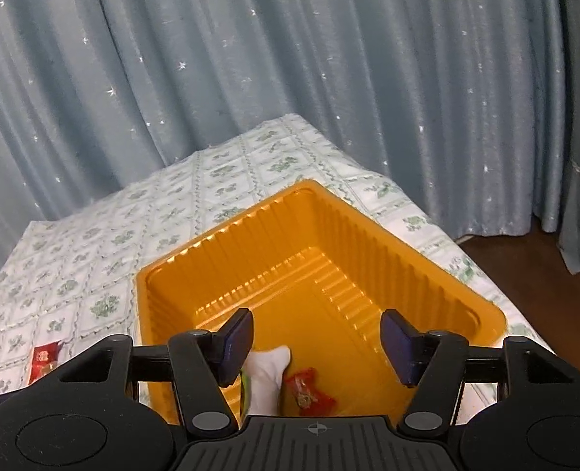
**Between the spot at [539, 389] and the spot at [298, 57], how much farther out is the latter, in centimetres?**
Looks like 76.8 centimeters.

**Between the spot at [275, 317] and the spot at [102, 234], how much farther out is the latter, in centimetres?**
Looks like 29.4 centimeters.

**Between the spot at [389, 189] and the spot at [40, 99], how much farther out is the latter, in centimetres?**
Looks like 26.6 centimeters.

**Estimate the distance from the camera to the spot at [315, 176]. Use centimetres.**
Roughly 51.2 centimeters from the viewpoint.

